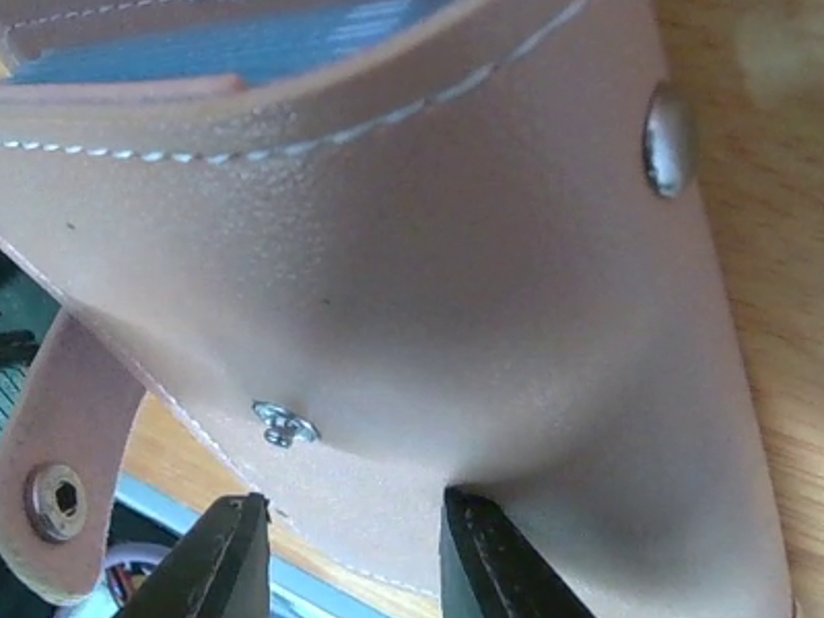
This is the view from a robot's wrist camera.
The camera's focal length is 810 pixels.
Question: Find the depth of the blue credit card at (262, 48). Report lengths in centimetres. Round it.
Answer: ~6 centimeters

Question: sideways + vertical offset from gripper axis to the blue credit card at (262, 48)
Report lengths in centimetres. Round it.
Answer: Left: 1 centimeter / up: 6 centimeters

